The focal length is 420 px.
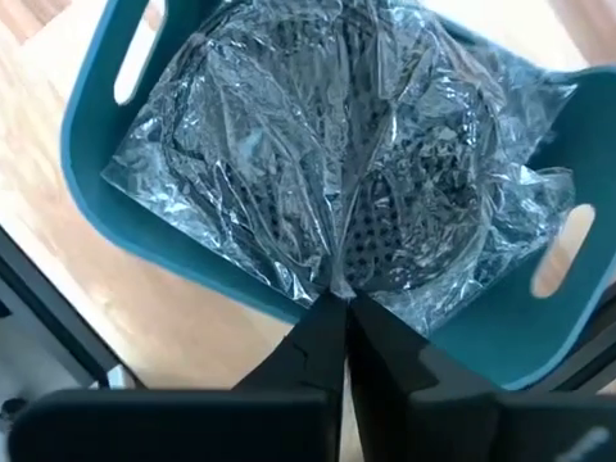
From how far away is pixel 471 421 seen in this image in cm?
4.1

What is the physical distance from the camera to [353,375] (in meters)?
0.087

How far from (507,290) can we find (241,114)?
0.349ft

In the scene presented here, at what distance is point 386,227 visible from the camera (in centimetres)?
12.2

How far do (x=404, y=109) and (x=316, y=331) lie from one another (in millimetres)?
74

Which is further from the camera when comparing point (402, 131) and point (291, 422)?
point (402, 131)

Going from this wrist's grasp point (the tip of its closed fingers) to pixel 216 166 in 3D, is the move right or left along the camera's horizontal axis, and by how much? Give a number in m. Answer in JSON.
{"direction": "left", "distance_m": 0.035}

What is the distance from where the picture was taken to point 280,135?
116mm

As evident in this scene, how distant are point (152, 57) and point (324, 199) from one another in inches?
2.75

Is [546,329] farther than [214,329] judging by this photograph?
No

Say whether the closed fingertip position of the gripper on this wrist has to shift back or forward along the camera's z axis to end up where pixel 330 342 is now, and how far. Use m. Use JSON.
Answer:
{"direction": "back", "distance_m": 0.036}

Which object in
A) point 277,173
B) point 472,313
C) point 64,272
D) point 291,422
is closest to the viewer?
point 291,422

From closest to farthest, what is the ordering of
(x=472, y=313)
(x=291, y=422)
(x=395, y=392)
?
(x=291, y=422)
(x=395, y=392)
(x=472, y=313)

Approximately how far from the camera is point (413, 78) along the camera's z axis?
12.1 centimetres

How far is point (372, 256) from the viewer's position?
0.400ft

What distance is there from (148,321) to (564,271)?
179mm

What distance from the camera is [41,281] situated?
0.554ft

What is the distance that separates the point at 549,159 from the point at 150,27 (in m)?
0.155

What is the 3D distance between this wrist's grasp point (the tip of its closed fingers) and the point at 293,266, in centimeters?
1.8

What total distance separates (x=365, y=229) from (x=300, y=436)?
3.49 inches

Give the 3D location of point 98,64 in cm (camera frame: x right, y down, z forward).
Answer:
(-5.4, -4.3, 10.6)

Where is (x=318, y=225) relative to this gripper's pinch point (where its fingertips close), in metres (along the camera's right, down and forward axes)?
(-0.006, -0.021, 0.007)

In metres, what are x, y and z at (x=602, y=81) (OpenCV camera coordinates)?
(0.088, -0.045, 0.126)

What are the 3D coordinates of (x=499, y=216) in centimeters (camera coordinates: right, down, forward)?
(5.9, -0.5, 13.0)

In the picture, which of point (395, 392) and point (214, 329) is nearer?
point (395, 392)

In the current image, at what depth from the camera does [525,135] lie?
0.131 meters

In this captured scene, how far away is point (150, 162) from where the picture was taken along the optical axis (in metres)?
0.119
